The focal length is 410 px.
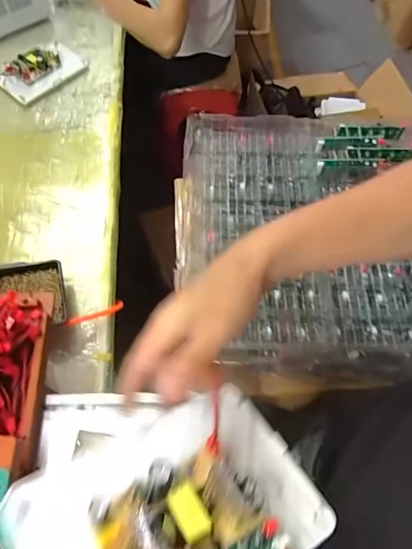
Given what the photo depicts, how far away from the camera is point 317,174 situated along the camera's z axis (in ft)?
2.05

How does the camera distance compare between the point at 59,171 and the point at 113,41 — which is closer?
the point at 59,171

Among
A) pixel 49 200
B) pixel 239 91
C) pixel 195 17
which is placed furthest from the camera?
pixel 239 91

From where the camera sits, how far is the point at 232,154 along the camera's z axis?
2.200 feet

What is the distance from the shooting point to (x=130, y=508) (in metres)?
0.26

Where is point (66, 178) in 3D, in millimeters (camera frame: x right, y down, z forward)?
(-279, -192, 825)

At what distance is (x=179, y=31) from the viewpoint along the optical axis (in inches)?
40.77

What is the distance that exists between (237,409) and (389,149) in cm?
48.9

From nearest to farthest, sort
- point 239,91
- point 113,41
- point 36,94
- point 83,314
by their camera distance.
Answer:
point 83,314 < point 36,94 < point 113,41 < point 239,91

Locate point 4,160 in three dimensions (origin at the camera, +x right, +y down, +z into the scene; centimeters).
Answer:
(-40.9, -23.1, 83.3)

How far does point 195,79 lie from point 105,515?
1.37 m

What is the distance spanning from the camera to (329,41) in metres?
2.12

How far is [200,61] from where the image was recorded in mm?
1299

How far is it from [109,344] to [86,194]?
1.014 ft

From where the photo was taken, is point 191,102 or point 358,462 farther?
point 191,102

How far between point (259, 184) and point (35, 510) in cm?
50.8

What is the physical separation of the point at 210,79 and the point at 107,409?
3.982 feet

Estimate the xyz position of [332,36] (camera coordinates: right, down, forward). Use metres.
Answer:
(0.634, -1.202, 2.116)

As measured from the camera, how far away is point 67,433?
46.7 cm

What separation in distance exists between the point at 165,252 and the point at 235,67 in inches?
25.91

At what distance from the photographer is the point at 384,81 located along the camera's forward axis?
5.416 feet

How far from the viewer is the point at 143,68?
1290 millimetres

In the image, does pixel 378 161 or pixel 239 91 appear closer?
pixel 378 161
